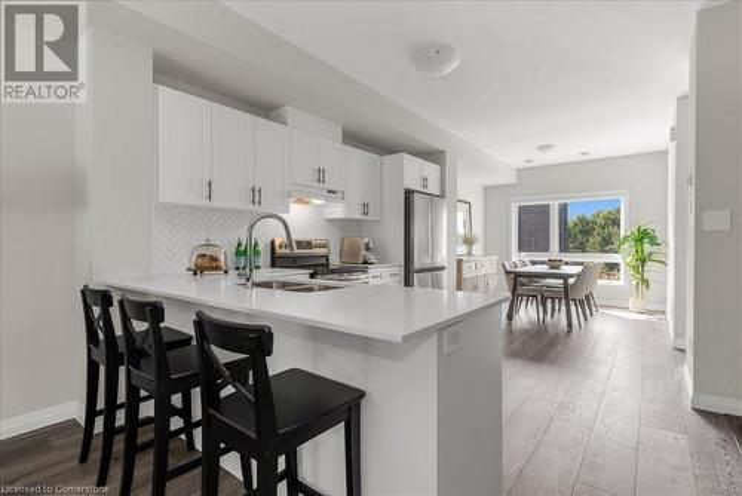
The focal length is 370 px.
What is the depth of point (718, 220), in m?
2.471
